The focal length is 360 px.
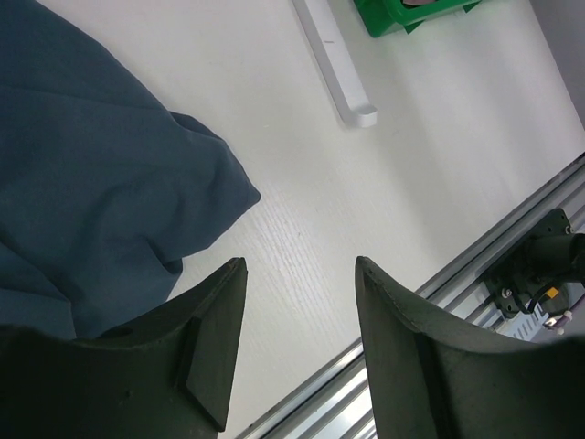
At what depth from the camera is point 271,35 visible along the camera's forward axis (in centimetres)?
37.4

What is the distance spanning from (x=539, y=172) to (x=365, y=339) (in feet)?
1.796

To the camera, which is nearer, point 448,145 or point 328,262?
point 328,262

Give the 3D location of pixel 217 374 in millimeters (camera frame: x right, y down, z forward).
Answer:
(-23, 43, 100)

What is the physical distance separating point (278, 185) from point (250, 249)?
7.0 centimetres

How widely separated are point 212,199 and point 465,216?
33.2cm

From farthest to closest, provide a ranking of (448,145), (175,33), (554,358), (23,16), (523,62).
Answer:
1. (523,62)
2. (448,145)
3. (175,33)
4. (23,16)
5. (554,358)

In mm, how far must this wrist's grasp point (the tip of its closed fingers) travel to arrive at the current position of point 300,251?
208

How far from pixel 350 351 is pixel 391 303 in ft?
0.975

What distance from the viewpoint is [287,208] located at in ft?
1.171

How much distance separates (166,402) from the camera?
65mm

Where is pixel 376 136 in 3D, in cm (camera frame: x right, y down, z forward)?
(9.2, -9.7, 41.4)

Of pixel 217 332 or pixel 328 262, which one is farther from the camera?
pixel 328 262

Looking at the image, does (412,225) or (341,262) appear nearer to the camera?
(341,262)

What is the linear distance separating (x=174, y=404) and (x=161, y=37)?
1.129ft

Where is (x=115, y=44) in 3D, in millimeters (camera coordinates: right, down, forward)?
(-159, -153, 309)

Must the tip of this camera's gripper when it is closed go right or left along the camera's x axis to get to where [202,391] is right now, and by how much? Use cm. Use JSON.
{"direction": "left", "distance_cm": 2.4}

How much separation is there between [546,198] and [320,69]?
403 millimetres

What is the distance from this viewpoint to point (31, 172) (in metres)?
0.236

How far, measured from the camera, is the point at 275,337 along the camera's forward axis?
0.336 meters

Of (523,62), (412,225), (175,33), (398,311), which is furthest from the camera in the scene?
(523,62)

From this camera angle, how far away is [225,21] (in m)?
0.354

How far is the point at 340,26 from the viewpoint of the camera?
41.2cm

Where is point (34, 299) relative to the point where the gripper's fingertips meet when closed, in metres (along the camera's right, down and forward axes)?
(-0.160, 0.029, 0.064)

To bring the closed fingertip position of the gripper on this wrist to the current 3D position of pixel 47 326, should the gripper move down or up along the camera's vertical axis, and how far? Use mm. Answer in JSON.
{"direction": "down", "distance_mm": 45}

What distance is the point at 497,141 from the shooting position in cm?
50.4

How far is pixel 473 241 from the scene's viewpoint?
46.0cm
